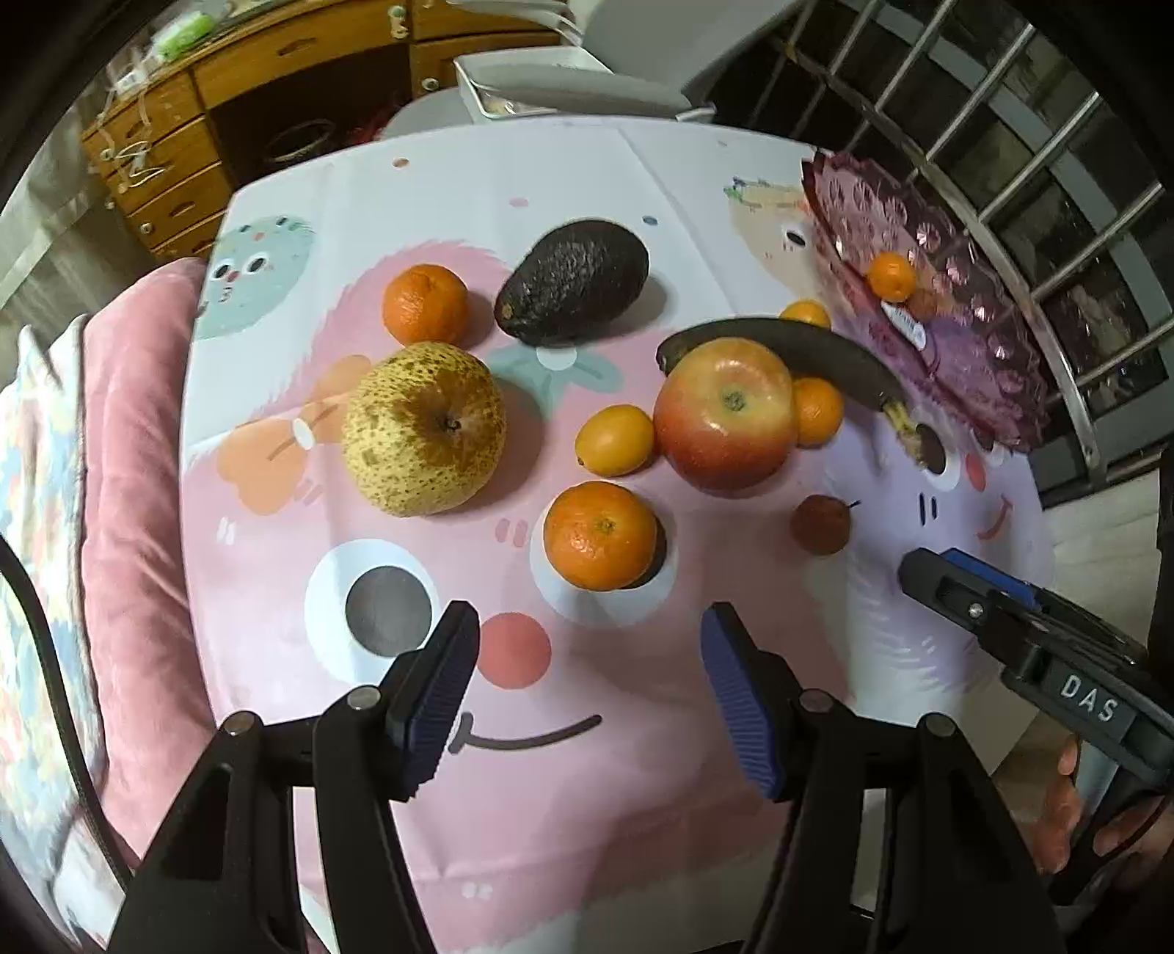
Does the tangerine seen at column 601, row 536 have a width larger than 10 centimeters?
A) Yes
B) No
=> B)
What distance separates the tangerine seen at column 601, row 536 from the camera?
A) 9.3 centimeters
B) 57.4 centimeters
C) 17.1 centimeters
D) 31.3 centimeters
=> C)
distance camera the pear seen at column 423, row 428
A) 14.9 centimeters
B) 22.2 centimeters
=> A)
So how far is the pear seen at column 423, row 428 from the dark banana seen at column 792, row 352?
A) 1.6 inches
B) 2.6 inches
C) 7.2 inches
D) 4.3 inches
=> C)
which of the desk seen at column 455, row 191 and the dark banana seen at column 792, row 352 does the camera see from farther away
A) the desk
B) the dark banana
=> A)
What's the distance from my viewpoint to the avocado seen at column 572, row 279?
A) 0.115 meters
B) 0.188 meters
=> B)
